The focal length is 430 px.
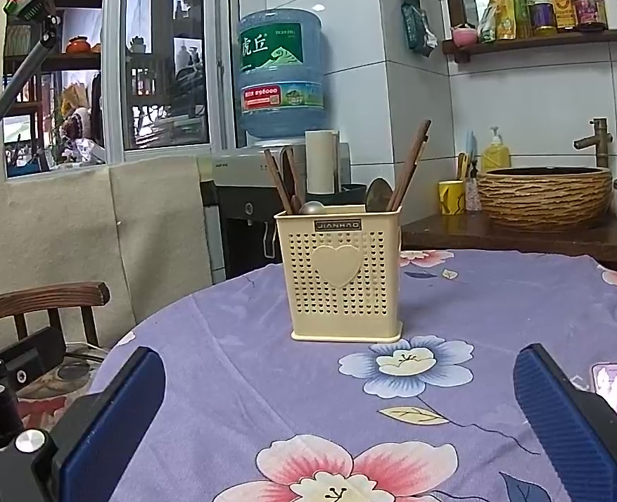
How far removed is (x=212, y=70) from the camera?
1327 millimetres

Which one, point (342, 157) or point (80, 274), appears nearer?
point (80, 274)

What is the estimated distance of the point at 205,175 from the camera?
1.329m

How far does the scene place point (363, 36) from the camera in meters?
1.159

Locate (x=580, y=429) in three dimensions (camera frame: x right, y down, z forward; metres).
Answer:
(0.056, 0.039, 0.072)

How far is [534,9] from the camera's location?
104.8 centimetres

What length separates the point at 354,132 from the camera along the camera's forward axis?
126.3 centimetres

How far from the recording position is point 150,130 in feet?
4.125

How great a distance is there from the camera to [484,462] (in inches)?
10.35

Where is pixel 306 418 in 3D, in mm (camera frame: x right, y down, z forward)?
(-3, 147, 361)

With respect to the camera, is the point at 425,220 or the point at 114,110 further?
the point at 425,220

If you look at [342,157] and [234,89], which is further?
[234,89]

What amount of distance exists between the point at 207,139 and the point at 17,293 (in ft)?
2.717

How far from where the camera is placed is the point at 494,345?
0.439 metres

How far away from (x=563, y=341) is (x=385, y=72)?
3.127 feet

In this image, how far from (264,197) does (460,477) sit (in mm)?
992

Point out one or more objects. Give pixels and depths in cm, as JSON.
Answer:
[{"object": "basket basin", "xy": [543, 194], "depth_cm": 88.7}]

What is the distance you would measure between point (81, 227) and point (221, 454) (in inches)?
37.13
